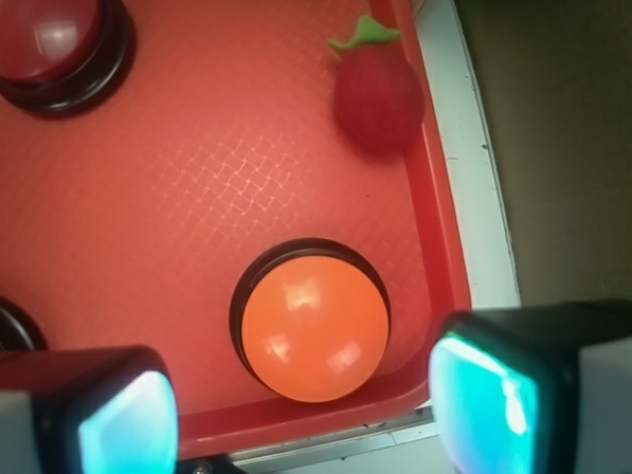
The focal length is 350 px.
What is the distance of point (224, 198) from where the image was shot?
199 millimetres

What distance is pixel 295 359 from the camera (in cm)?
16.4

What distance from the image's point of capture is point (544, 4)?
0.168 meters

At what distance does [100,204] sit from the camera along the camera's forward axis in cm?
19.0

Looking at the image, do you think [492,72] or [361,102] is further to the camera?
[492,72]

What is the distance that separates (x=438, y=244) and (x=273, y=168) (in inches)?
4.11

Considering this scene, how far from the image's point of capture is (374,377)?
0.674 ft

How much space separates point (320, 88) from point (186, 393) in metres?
0.194

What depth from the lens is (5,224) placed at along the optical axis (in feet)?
0.600

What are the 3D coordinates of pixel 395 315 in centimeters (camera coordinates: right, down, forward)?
(4.7, 4.7, 20.8)

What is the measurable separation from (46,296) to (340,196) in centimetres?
17.8

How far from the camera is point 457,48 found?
0.228 m

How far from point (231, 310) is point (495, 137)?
196 millimetres

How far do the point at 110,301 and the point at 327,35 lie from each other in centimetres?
20.2

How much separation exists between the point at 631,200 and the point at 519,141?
75 millimetres

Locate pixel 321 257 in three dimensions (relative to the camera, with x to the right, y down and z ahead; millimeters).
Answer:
(3, 10, 168)

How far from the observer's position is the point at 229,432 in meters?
0.182

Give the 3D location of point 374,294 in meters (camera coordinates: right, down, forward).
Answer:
(0.028, 0.028, 0.170)

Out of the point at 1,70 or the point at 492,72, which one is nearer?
the point at 1,70

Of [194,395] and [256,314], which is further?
[194,395]

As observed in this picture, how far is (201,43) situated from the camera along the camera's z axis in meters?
0.201
